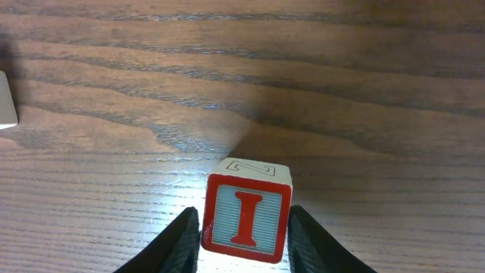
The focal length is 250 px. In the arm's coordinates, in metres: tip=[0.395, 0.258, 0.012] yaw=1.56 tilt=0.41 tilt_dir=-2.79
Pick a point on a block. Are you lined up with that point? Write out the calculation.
Block: at (250, 186)
Where the gripper would land: (239, 225)
Gap right in the image ≈ 0.005 m
Gap up in the image ≈ 0.018 m
Image right, in the arm's axes = (cos(yaw), sin(yaw)) = (cos(1.56), sin(1.56)) = (0.011, 1.000)
Image up, in the arm's axes = (-sin(yaw), cos(yaw)) = (-1.000, 0.011)
Move = gap right × image right + gap up × image up = 0.005 × (0.011, 1.000) + 0.018 × (-1.000, 0.011) = (-0.018, 0.005) m
Goal = tip + move = (0.395, 0.258) + (-0.018, 0.005) = (0.377, 0.263) m
Distance to move = √((-0.018)² + 0.005²) = 0.019 m
Lined up (within 0.02 m)? 0.019 < 0.02, so yes
